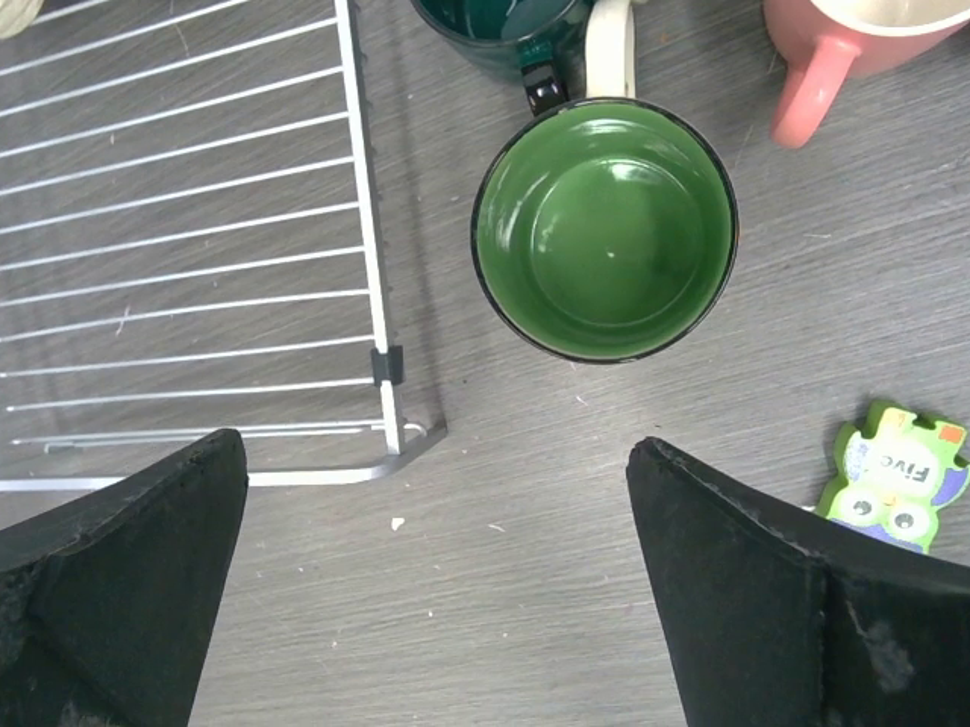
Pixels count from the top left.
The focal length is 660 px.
The vertical direction in the picture that takes the green-lined mug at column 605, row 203 to the owl block at column 904, row 473 is down.
Decreasing the gripper's distance from the owl block at column 904, row 473 requires a lateral move to the right.
Left/right direction to push the owl block at column 904, row 473 to the green-lined mug: left.
